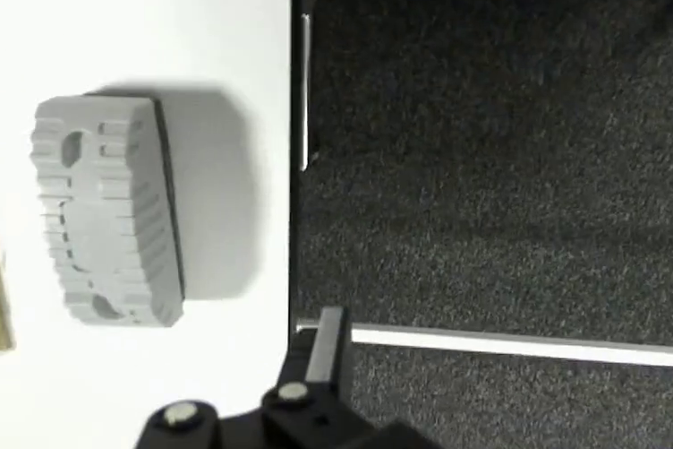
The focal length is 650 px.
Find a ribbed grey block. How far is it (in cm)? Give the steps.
Position in the image: (103, 207)
Edges: (90, 95), (123, 325)
Apparent span = sqrt((123 - 90)^2 + (325 - 95)^2) = 232 px
Physical span: about 12.6 cm
Depth = focal length * physical span / apparent span = 650 * 12.6 / 232 = 35.3 cm
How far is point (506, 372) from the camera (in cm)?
131.8
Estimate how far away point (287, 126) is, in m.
0.37
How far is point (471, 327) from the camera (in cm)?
129.1
